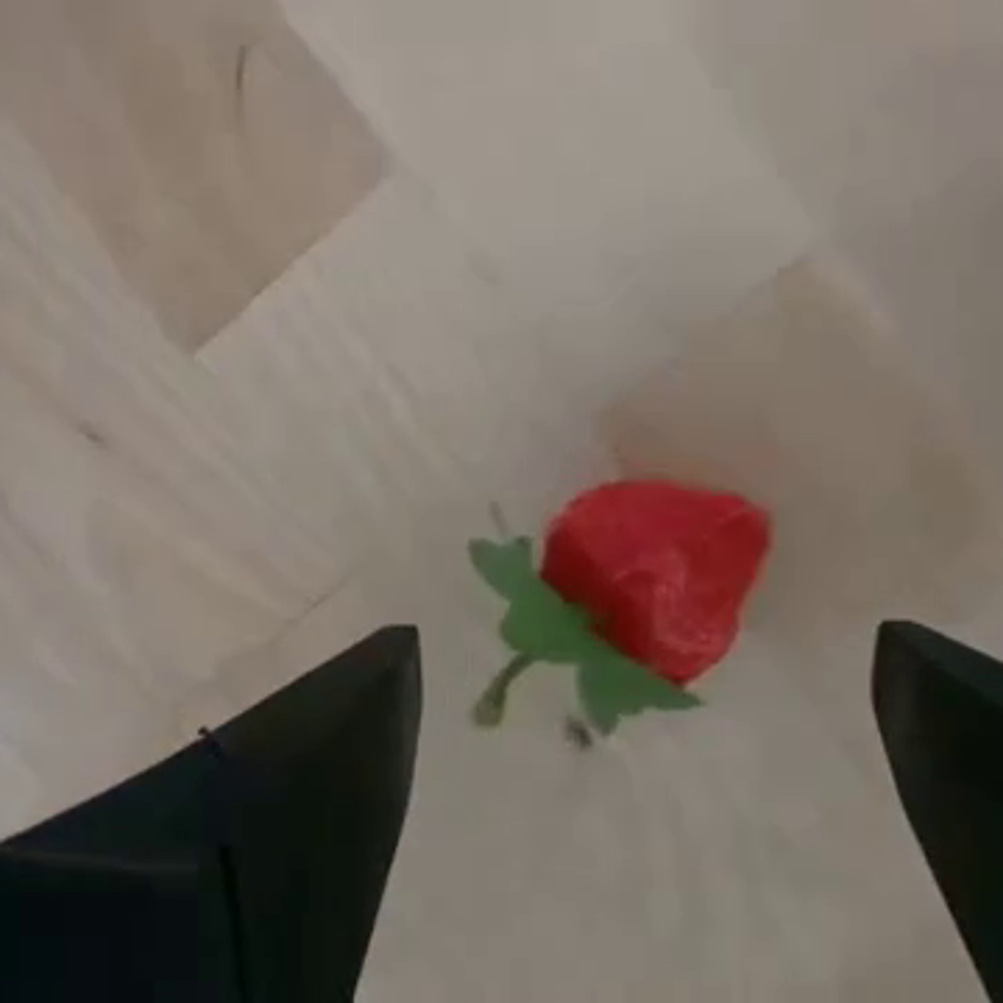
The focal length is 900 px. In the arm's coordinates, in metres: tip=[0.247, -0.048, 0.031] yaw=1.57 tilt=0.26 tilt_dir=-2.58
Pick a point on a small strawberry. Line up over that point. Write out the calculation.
Small strawberry: pixel (653, 580)
Going straight down, the gripper lands at: (648, 632)
Gap right in the image: about 0.001 m
Gap up in the image: about 0.008 m
Image right, in the arm's axes = (cos(yaw), sin(yaw)) = (cos(1.57), sin(1.57)) = (0.001, 1.000)
Image up, in the arm's axes = (-sin(yaw), cos(yaw)) = (-1.000, 0.001)
Move = gap right * image right + gap up * image up = 0.001 * (0.001, 1.000) + 0.008 * (-1.000, 0.001) = (-0.008, 0.001) m
Goal = tip + move = (0.247, -0.048) + (-0.008, 0.001) = (0.239, -0.047) m
Length of the move = sqrt((-0.008)^2 + 0.001^2) = 0.008 m
Lined up before the move (within 0.02 m)? 0.008 < 0.02, so yes
